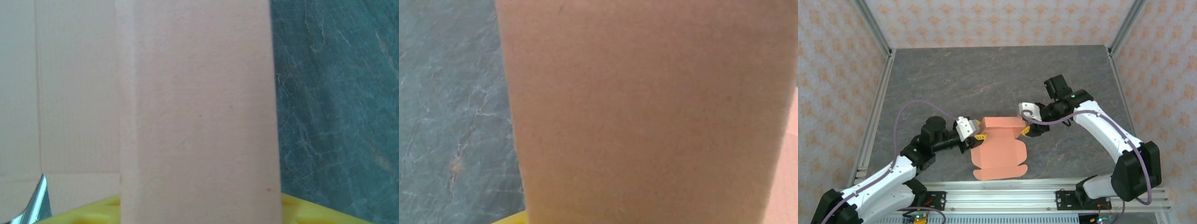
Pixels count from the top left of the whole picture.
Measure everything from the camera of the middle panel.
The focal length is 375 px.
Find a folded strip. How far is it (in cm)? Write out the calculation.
Pixel: (652, 102)
Edge pixels: (513, 115), (790, 110)
Apparent size = √((790 − 513)² + (115 − 110)²) = 277 px
True size ≈ 3.9 cm
Depth = focal length × true size ÷ apparent size = 375 × 3.9 ÷ 277 = 5.3 cm
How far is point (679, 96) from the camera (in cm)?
5.0
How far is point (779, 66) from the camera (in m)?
0.046
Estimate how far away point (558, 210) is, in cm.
6.2
